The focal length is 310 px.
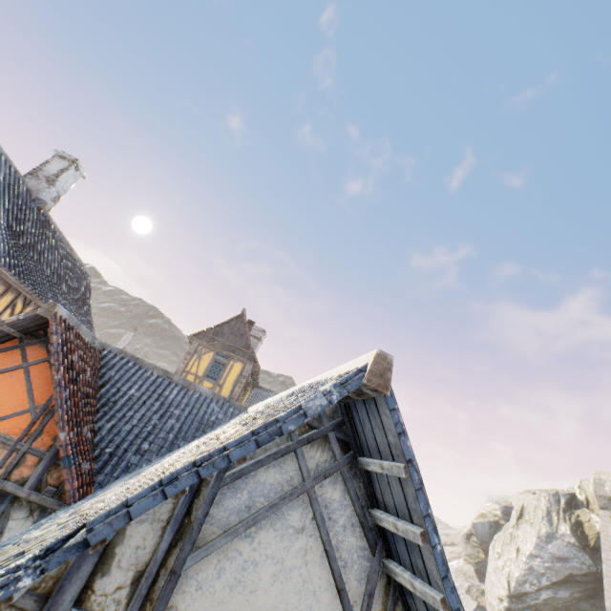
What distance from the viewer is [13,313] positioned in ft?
31.6

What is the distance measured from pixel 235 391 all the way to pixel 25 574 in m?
17.7

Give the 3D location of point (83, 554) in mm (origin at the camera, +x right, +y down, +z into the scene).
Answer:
(-1575, 1765, 2168)

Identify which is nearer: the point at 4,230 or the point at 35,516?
the point at 35,516

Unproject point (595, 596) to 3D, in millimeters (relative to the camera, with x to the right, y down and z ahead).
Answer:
(23622, 23700, 24906)

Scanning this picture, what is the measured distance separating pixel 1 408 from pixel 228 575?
6014mm

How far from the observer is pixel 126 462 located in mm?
6555

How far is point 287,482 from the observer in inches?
109

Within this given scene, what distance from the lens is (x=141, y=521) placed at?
236 cm

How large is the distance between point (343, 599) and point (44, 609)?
2.15 meters

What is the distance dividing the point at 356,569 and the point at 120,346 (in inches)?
1437

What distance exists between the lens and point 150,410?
7.86 meters

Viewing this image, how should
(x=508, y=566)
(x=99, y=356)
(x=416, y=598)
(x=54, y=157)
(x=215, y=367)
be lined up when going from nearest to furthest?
1. (x=416, y=598)
2. (x=99, y=356)
3. (x=54, y=157)
4. (x=215, y=367)
5. (x=508, y=566)

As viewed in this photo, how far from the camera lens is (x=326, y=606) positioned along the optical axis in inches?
99.0

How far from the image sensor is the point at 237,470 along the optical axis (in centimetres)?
264

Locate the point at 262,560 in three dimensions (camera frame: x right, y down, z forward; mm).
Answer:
(-355, 2088, 2498)

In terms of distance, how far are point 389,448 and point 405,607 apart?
1.48m

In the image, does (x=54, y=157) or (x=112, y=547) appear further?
(x=54, y=157)

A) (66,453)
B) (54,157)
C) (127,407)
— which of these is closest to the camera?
(66,453)

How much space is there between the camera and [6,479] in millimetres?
5348

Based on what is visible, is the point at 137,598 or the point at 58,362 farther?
the point at 58,362

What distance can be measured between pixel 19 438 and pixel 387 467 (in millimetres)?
6713

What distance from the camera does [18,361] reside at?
6004 mm
